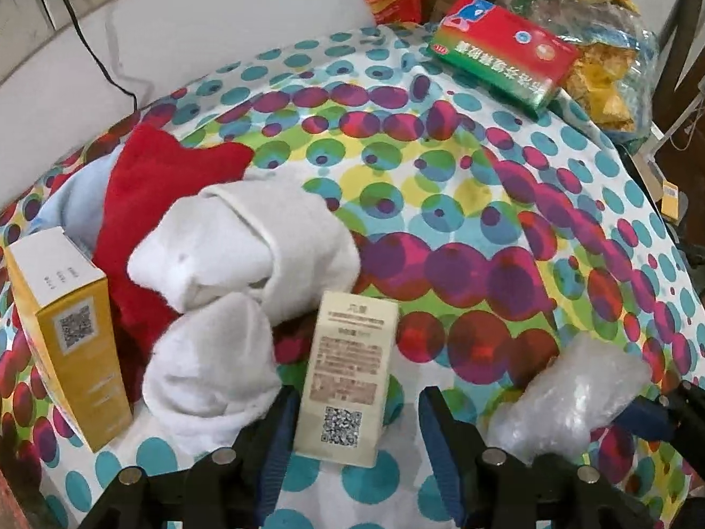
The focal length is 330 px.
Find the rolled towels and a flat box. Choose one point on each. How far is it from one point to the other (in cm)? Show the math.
Rolled towels: pixel (235, 283), depth ≈ 9.4 cm
Flat box: pixel (348, 374), depth ≈ 11.3 cm
Gap in the image plane ≈ 4.6 cm
Depth gap = 11.3 - 9.4 = 1.9 cm
Distance = √(gap in the image plane² + depth gap²) = √(4.6² + 1.9²) = 5.0 cm
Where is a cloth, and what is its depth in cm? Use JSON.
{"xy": [150, 203], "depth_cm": 10.7}
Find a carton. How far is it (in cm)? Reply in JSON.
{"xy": [501, 55], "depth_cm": 18.3}
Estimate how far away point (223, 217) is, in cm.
9.7
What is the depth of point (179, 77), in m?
0.205
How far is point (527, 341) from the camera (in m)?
0.141
